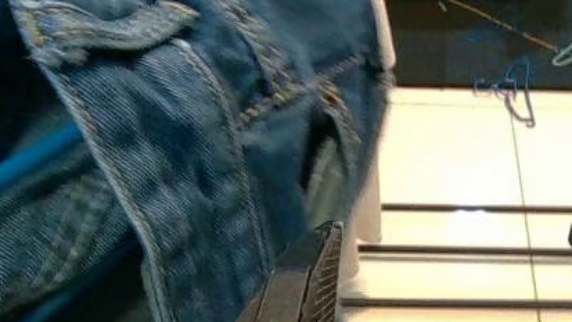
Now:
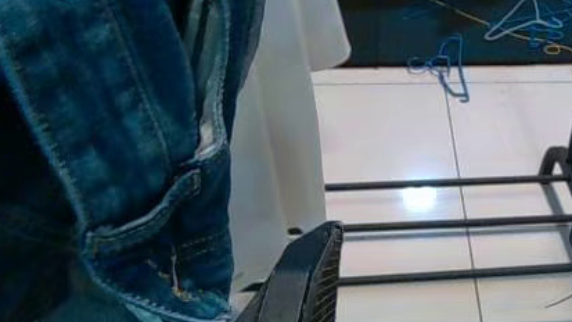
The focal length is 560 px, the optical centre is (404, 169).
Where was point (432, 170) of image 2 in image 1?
[496, 195]
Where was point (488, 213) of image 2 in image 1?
[553, 242]
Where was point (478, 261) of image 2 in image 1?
[542, 291]
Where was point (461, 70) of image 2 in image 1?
[528, 94]
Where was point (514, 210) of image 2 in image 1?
out of view
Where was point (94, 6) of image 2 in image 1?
moved
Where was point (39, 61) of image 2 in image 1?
moved
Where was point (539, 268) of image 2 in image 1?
out of view
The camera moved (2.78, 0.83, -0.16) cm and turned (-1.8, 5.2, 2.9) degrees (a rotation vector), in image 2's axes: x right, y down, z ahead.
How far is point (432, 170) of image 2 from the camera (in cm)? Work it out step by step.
In image 1: (496, 195)
Lens distortion: small
Without the rotation = (496, 195) rotated by (1.8, -5.2, -2.9) degrees = (445, 174)
Parallax in x = 445 - 432 = 13 px
Pixels from centre = 445 - 404 = 41 px
Depth = (focal length * move right - pixels from centre * move ahead) / parallax = (560 * 2.78 - 41 * (-0.16)) / 13 = (1556.8 - (-6.56)) / 13 = 1563.36 / 13 = 120.3 cm
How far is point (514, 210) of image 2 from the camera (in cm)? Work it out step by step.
In image 1: out of view, so can't triangulate
Estimated depth ≈ 110.6 cm
